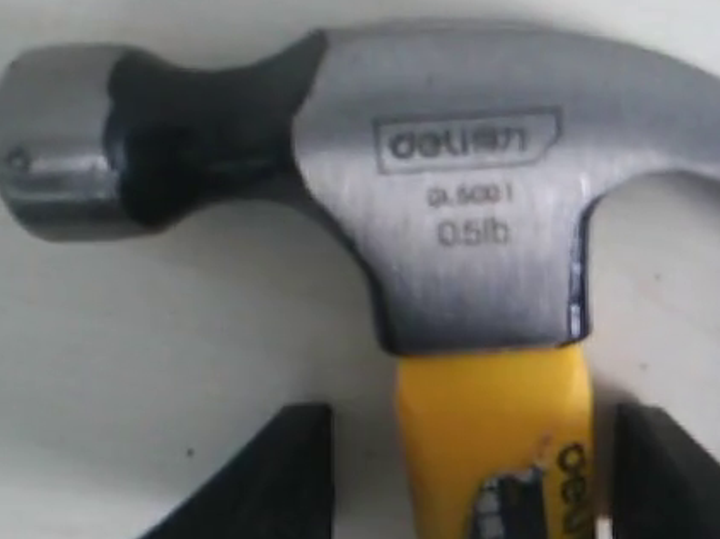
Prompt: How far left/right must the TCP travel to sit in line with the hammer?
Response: 3 mm left

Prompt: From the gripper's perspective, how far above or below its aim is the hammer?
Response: 50 mm up

